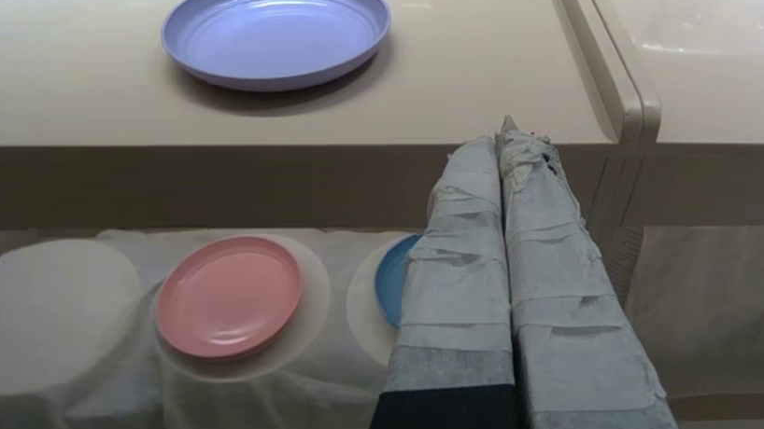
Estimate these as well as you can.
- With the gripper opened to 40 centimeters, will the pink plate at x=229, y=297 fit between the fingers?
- yes
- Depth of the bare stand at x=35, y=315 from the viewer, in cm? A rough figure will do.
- 81 centimeters
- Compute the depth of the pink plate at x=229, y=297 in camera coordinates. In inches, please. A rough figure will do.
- 33 inches
